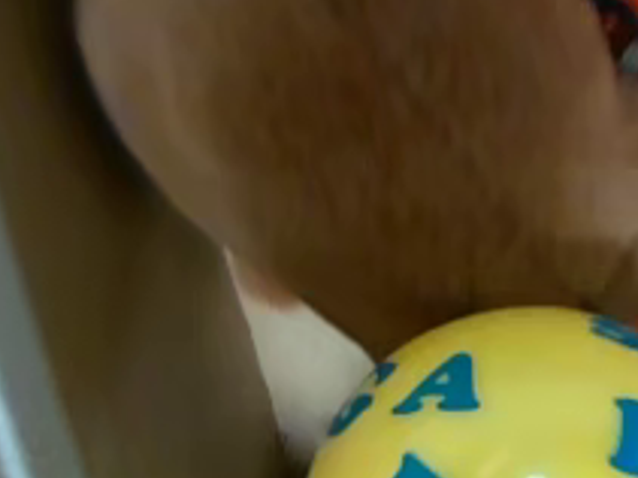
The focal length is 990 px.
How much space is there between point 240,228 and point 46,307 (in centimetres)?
2.9

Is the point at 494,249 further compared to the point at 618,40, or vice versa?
the point at 618,40

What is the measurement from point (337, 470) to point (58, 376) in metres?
0.037

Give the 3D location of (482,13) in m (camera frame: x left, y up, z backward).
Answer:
(-0.022, 0.030, -0.134)

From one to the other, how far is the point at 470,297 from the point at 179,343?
0.187 ft

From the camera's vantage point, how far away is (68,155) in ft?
0.526

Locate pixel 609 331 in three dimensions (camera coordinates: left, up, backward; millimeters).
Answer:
(-39, -12, -129)

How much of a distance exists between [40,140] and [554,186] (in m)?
0.073

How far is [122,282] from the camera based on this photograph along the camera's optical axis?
0.165 meters

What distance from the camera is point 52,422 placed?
5.15 inches

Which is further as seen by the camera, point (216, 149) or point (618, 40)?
point (618, 40)

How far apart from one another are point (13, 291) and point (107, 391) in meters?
0.021

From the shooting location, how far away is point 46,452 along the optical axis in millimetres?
130

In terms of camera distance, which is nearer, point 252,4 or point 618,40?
point 252,4

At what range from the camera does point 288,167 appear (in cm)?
14.6

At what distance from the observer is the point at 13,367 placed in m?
0.130

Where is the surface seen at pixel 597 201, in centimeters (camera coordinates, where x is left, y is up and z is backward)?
(-4.1, 0.6, -14.4)

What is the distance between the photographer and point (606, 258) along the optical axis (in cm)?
14.9

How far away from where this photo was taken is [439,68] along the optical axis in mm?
135

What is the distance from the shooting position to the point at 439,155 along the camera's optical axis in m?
0.140
